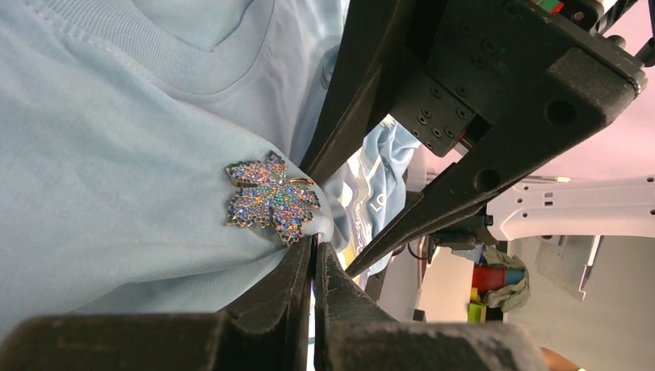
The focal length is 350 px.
Prompt: What's the camera depth reading for the surface at (x=438, y=274)? No need to be exact.
Response: In this image, the depth of the surface at (x=438, y=274) is roughly 265 centimeters.

Prompt: Let me know the depth of the surface at (x=97, y=253). No need to be exact.
Response: From the viewpoint of this photo, the surface at (x=97, y=253) is 11 centimeters away.

Prompt: quick q: the surface at (x=539, y=132) farther from cam than the surface at (x=135, y=296)? Yes or no?
Response: no

